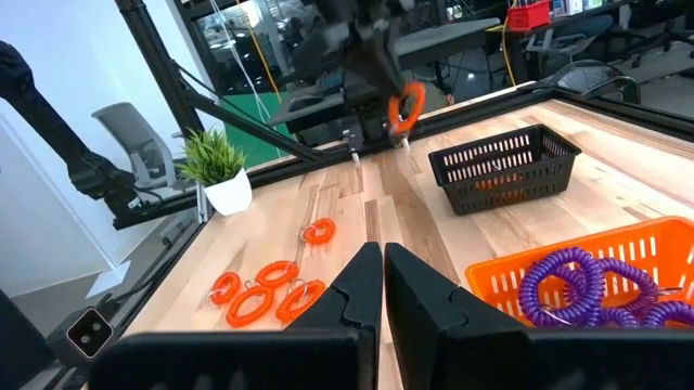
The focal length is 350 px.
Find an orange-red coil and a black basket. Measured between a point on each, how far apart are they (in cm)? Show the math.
Orange-red coil: at (236, 320), depth ≈ 37.8 cm
Black basket: at (485, 177), depth ≈ 40.1 cm
Gap across the image ≈ 31.7 cm
Depth gap = 40.1 − 37.8 = 2.3 cm
Straight-line distance = √(gap across the image² + depth gap²) = √(31.7² + 2.3²) = 31.8 cm
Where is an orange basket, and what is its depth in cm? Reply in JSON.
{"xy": [652, 244], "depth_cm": 24.8}
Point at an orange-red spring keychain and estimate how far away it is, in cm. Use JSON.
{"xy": [319, 232], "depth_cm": 51.0}
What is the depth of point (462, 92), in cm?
298.1
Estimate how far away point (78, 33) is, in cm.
286.7
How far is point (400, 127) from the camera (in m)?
0.42
